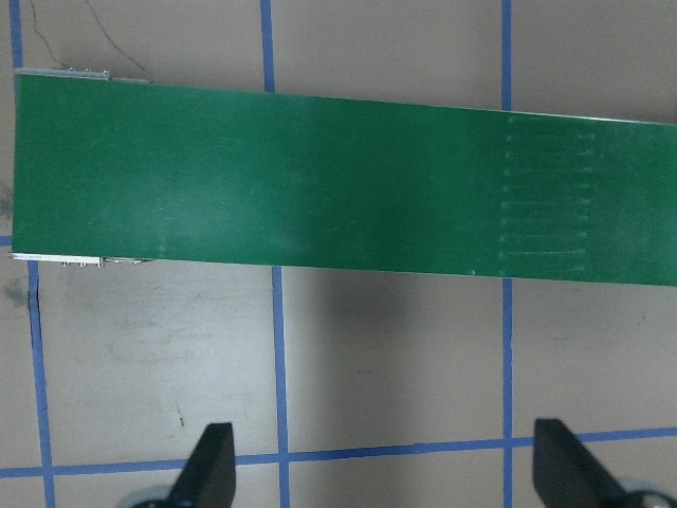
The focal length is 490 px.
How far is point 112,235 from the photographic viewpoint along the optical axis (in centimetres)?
41.6

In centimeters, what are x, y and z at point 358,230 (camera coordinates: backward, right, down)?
(-43.1, 1.3, -2.0)

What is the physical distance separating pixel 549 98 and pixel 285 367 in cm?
39.3

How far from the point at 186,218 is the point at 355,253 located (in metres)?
0.149

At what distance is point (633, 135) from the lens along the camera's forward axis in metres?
0.448

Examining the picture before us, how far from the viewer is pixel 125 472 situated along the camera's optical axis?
50.3 cm

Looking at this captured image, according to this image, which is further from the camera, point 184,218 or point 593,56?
point 593,56

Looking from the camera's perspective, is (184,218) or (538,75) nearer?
(184,218)

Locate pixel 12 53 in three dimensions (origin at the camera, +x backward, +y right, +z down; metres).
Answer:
(-0.471, -0.321, -0.194)

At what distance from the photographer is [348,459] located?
0.518 m

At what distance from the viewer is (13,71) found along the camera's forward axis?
0.473m

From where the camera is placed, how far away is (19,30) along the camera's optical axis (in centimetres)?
47.1

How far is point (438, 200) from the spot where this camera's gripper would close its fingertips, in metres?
0.304

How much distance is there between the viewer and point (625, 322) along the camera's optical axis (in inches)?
20.85

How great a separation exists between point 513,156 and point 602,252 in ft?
0.399

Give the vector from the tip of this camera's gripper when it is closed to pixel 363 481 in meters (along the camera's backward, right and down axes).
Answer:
(-0.360, 0.010, 0.184)

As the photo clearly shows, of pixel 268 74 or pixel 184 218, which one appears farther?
pixel 268 74

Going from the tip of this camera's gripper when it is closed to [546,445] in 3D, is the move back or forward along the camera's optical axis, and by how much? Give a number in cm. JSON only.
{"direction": "back", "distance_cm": 2.4}

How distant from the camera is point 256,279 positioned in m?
0.500

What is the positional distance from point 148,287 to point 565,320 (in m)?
0.437

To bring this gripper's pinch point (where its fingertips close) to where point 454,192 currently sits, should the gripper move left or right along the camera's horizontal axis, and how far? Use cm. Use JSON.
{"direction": "right", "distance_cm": 8.8}

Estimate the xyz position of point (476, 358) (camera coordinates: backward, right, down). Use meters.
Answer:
(-0.521, 0.142, 0.112)

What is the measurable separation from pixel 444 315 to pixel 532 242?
12.3 cm

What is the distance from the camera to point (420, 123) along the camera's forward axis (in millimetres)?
432

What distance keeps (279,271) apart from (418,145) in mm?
187
